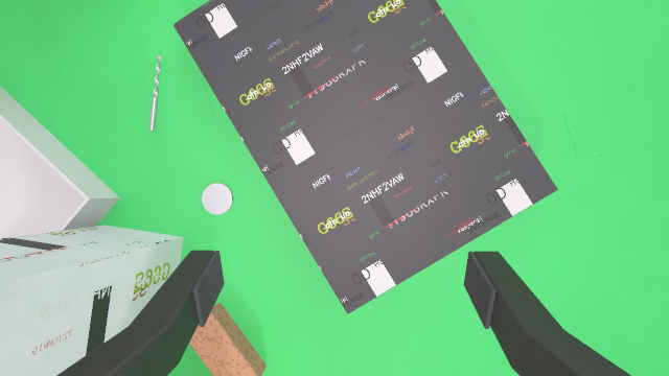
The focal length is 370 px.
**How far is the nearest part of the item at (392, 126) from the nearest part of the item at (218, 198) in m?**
0.029 m

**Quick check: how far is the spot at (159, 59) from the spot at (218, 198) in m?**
0.106 m

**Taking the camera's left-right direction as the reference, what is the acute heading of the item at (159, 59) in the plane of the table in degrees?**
84 deg

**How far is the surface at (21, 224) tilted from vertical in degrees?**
90 deg

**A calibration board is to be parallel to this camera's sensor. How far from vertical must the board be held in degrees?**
86 deg

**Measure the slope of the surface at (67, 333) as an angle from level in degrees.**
90 deg

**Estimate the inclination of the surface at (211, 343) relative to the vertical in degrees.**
90 deg

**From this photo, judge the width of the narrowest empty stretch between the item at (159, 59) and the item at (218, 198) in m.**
0.054 m

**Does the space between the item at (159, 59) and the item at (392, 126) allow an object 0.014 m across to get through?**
yes

